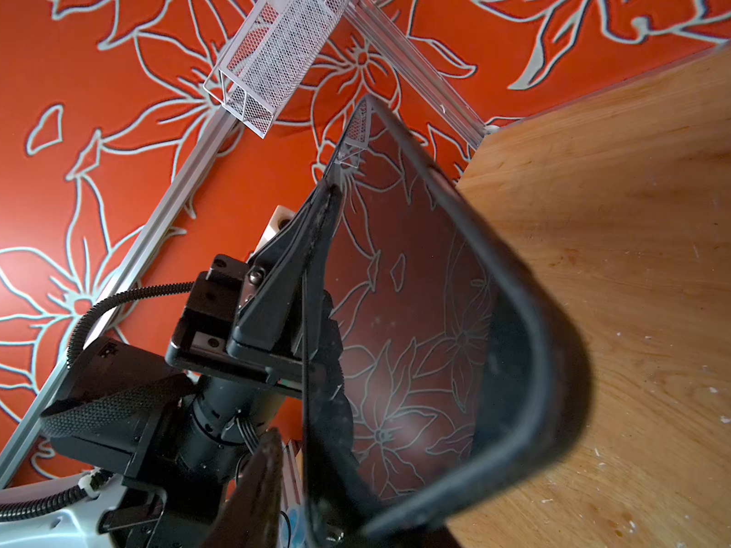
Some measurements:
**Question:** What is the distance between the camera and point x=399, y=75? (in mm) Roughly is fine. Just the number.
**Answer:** 635

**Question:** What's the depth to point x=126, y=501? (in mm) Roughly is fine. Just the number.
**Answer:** 198

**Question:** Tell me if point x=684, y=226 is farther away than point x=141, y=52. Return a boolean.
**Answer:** false

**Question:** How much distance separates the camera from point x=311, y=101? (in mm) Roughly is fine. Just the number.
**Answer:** 574

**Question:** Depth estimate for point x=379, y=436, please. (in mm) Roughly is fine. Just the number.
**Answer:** 71

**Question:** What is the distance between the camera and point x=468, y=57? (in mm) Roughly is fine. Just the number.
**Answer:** 565

